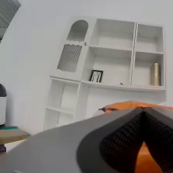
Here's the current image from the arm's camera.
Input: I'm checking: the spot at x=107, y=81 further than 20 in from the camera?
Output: yep
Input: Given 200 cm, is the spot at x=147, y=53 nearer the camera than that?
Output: yep
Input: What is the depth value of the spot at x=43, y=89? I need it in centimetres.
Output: About 134.5 cm.
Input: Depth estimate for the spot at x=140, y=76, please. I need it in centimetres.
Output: 104.3 cm from the camera.
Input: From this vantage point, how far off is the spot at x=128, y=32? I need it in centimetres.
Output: I'd say 109.4 cm.
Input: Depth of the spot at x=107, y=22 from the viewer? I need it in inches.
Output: The spot at x=107, y=22 sits about 40.6 in away.
